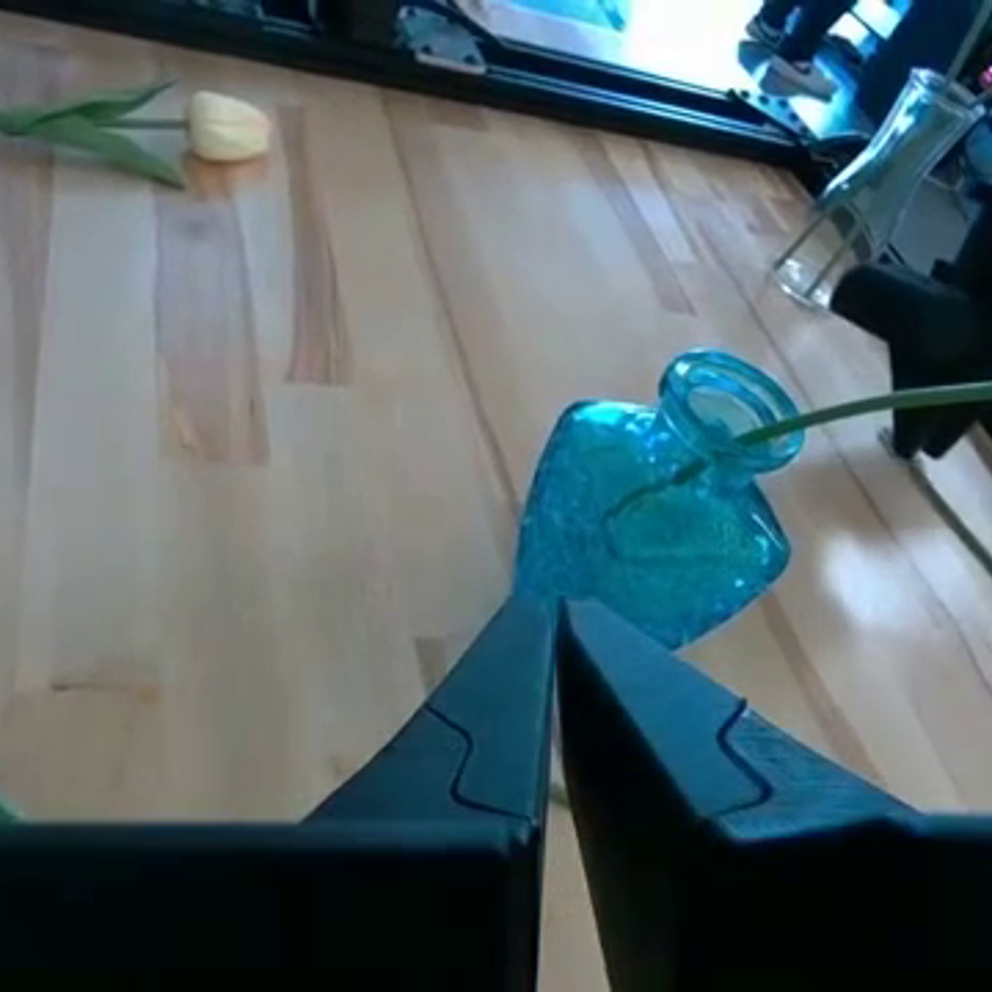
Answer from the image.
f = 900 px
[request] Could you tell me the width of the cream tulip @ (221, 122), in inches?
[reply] It measures about 1.7 in.
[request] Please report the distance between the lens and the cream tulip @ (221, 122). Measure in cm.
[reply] Around 45.9 cm.
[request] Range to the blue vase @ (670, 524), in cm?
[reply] Around 28.2 cm.
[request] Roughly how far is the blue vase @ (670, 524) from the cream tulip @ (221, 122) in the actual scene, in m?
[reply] 0.331 m
